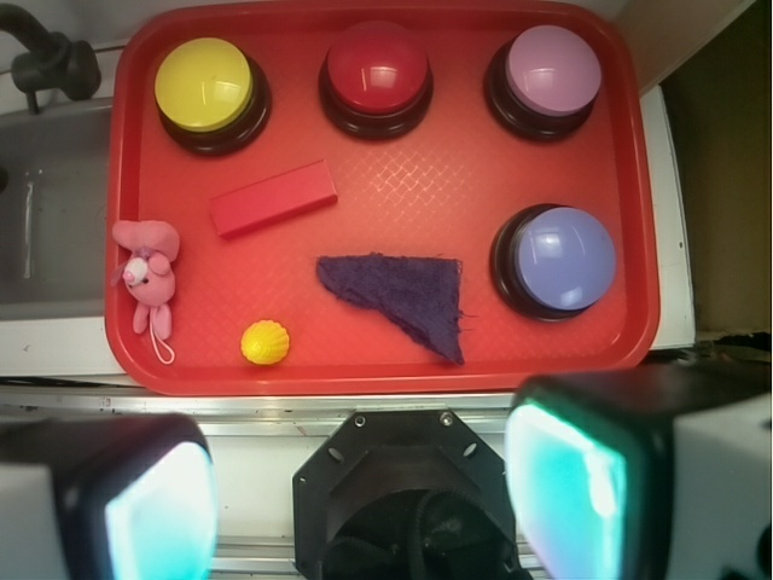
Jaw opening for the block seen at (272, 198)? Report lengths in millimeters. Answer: 31 mm wide.
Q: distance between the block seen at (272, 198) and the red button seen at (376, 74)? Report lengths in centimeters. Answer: Looks like 11.7 cm.
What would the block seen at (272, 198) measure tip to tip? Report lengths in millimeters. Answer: 91 mm or so.
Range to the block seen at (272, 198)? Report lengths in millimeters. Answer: It's roughly 285 mm from the lens.
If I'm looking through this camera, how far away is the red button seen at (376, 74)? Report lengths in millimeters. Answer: About 282 mm.
